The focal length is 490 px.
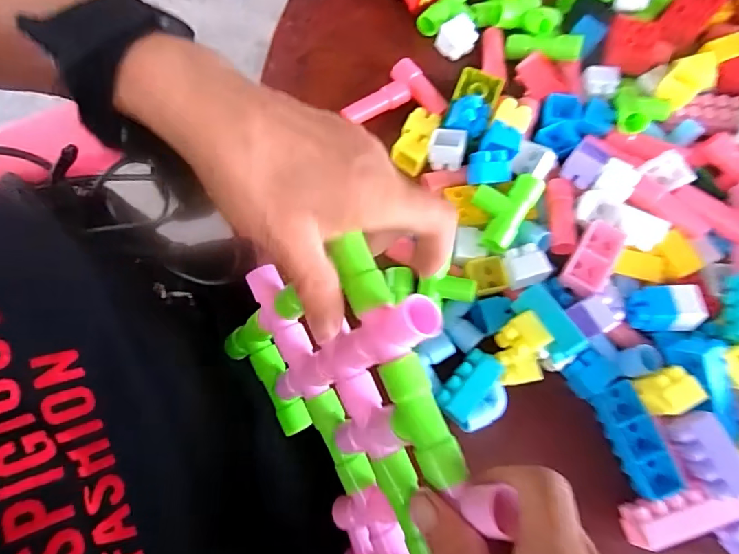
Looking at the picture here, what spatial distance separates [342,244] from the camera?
0.224 metres

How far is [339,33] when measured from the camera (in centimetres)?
42.7

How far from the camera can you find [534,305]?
32.1cm

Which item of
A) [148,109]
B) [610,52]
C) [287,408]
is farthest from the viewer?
[610,52]

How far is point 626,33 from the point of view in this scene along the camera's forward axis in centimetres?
38.5

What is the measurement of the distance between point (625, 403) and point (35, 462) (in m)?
0.336

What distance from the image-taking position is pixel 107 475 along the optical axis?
19.3cm

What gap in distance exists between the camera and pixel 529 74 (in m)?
0.392

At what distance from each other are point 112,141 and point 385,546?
0.810 feet

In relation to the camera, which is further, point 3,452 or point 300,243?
point 300,243

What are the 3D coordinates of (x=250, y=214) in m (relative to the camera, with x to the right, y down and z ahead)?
(-0.050, -0.026, 0.202)

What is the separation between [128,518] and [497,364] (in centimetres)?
22.9

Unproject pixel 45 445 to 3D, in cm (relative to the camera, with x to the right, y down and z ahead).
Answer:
(-11.8, 6.1, 17.2)

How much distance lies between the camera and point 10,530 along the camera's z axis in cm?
15.8

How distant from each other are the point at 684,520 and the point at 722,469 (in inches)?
1.54

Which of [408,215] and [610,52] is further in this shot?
[610,52]

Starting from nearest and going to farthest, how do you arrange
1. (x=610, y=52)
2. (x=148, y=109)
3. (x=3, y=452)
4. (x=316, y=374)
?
(x=3, y=452) → (x=148, y=109) → (x=316, y=374) → (x=610, y=52)

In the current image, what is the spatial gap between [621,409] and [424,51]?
0.321 metres

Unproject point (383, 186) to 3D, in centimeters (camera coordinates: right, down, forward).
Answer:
(0.6, -3.9, 21.0)

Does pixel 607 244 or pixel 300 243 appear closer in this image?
pixel 300 243

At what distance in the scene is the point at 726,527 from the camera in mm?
309

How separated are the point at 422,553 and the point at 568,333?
158mm

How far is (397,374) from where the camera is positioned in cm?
21.4
